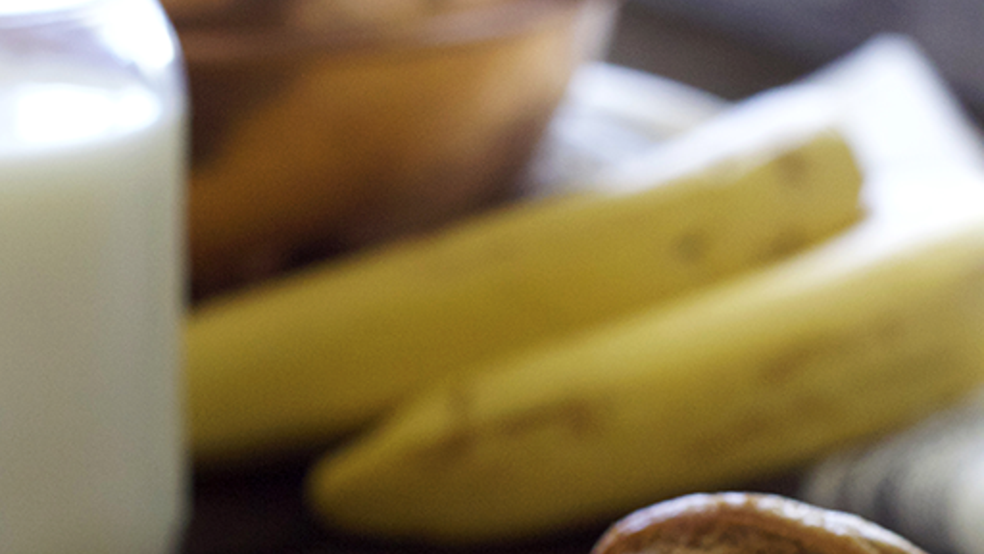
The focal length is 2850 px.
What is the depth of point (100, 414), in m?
0.514
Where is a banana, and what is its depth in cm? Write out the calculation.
Position in the image: (491, 291)
Edge pixels: (191, 395), (854, 170)
Span in pixels = √((854 - 191)² + (395 - 170)²) = 700 px
Physical span ≈ 14.3 cm
Distance = focal length · physical span / span in pixels = 2850 · 14.3 / 700 = 58.2 cm
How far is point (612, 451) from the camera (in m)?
0.558
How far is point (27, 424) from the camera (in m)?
0.506
